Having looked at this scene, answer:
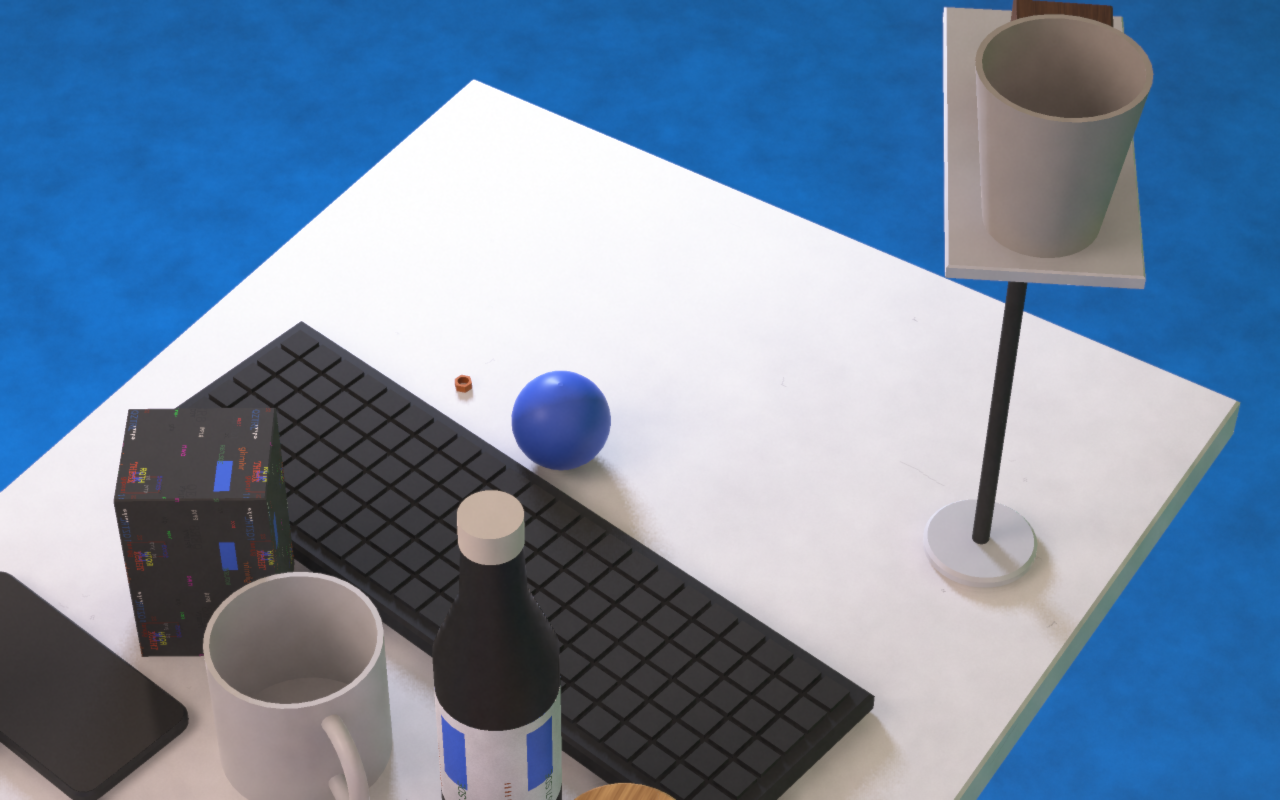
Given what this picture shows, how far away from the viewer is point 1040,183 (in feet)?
3.915

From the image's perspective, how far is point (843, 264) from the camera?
1671 millimetres

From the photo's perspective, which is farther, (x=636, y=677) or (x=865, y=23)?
(x=865, y=23)

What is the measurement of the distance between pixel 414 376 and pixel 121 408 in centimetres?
17.2

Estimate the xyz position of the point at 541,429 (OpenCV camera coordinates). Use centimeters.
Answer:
(-5.5, 1.6, 150.3)

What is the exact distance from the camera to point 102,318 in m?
2.649

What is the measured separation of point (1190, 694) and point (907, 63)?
35.82 inches

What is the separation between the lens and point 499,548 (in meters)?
1.193

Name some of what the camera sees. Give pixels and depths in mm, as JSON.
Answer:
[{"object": "bottle", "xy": [496, 667], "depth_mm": 1235}, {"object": "mug", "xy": [296, 663], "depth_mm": 1415}]

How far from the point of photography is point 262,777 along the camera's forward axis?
1.349 metres

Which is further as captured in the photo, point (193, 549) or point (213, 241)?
point (213, 241)

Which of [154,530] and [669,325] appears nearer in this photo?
[154,530]

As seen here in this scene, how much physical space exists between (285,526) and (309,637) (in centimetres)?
7.2

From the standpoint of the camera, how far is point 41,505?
1.517 metres

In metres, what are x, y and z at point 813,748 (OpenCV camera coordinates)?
(0.089, 0.179, 1.381)

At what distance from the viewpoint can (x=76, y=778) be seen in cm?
136.9

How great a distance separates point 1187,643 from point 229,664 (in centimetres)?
120.5

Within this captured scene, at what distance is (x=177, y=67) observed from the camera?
2.939m
